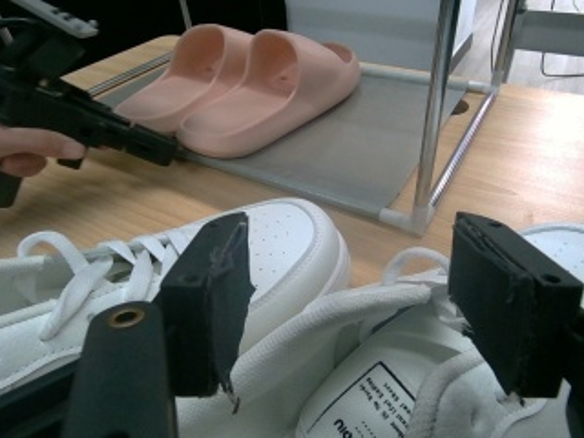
In this picture, how far from the camera is the surface at (267, 181), in centimeters? Number only. 35.5
Give an estimate of the distance between the surface at (493, 199) and the surface at (468, 272). Report lengths in centimeters. Number only. 25.6
Less than 4.9 centimetres from the camera: is that where the surface at (468, 272) is? No
